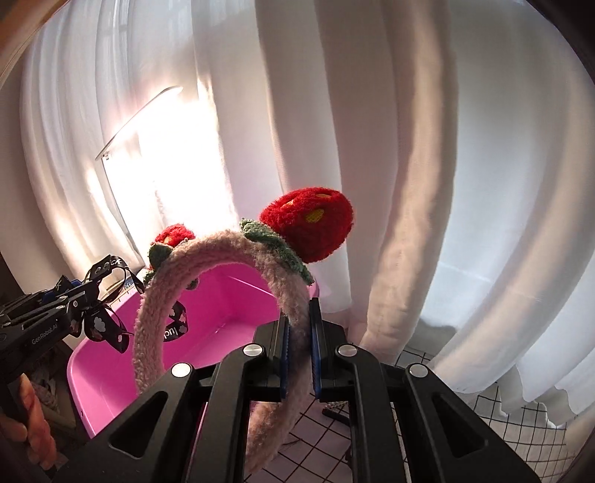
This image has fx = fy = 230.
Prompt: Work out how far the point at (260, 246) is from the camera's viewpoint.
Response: 10.9 centimetres, roughly.

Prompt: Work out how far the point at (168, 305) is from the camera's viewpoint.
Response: 12.6 centimetres, roughly.

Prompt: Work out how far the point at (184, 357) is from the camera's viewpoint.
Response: 37.8 centimetres, roughly.

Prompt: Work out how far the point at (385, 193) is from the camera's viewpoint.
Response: 21.8 centimetres, roughly.

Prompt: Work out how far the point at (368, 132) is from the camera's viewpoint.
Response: 18.8 centimetres, roughly.

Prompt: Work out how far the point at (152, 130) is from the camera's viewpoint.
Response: 33.9 centimetres, roughly.

